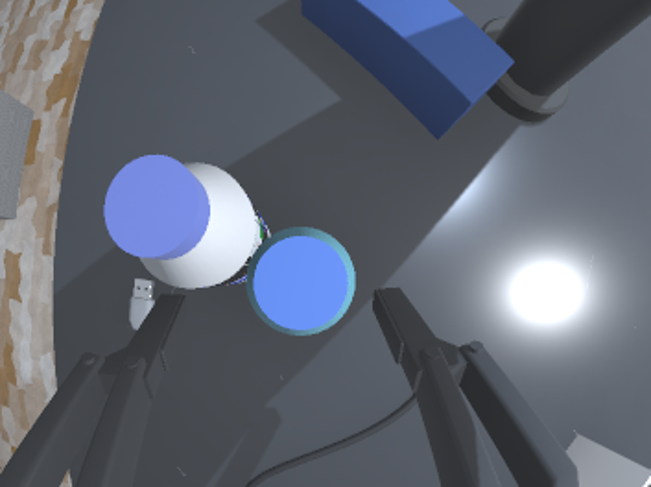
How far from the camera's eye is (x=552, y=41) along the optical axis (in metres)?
0.163

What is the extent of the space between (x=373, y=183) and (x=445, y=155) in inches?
2.22

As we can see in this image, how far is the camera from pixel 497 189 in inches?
9.00

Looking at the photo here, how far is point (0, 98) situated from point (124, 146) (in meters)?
1.279

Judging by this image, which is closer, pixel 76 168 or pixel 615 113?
pixel 76 168

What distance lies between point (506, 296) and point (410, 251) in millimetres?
79

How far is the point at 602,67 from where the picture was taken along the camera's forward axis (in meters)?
0.252

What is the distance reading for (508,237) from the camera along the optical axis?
0.742ft

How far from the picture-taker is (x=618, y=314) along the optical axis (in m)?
0.229

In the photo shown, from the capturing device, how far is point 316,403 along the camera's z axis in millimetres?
208

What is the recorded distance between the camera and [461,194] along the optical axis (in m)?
0.226

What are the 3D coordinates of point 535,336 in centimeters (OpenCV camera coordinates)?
(15.4, 6.9, 22.2)

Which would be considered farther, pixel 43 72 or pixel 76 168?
pixel 43 72

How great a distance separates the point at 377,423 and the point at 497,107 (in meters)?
0.237

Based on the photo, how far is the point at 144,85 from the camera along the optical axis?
218 mm

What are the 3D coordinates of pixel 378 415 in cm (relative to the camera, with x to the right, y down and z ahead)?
(3.7, 11.1, 21.0)

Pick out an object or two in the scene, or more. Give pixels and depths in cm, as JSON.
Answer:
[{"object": "USB stick", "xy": [141, 301], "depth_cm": 19.6}, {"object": "block", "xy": [401, 32], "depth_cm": 17.4}, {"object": "bottle", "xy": [301, 281], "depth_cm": 11.1}]
